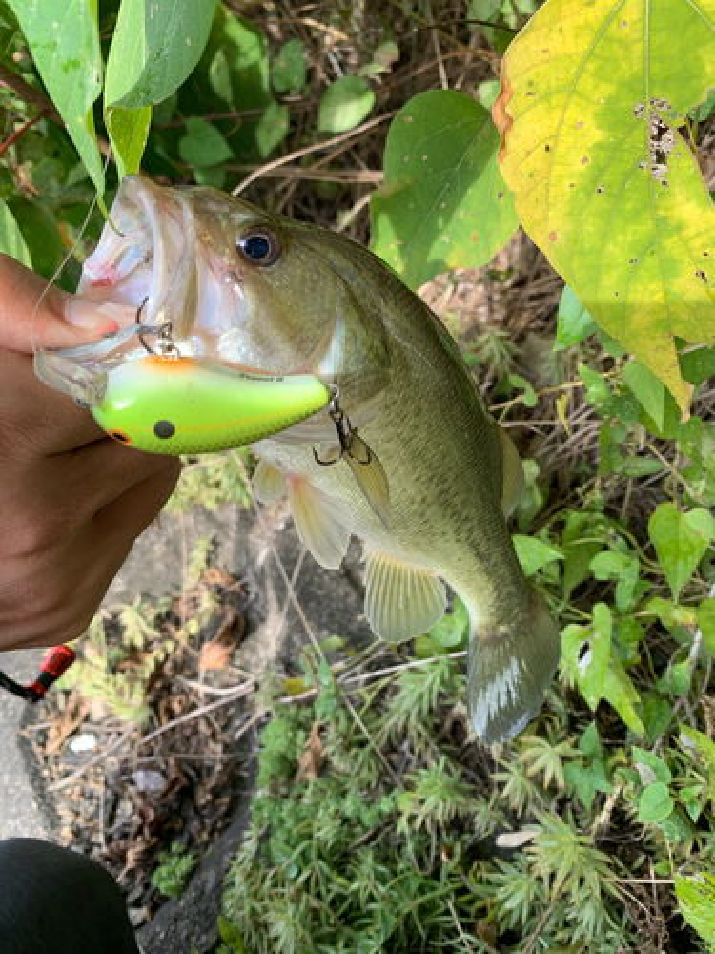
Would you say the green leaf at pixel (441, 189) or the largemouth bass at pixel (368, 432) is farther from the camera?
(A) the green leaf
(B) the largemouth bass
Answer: A
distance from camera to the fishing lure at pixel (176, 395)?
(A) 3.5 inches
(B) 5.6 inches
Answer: B
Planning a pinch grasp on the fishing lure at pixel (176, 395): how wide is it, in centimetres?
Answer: 2.3 centimetres
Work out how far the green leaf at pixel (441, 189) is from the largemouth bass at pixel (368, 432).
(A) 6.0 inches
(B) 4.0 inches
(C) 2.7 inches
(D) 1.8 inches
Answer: B
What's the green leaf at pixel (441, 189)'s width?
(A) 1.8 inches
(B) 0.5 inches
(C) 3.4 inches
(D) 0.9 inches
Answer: A
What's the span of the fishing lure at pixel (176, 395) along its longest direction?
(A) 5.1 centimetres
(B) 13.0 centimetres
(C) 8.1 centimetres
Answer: A
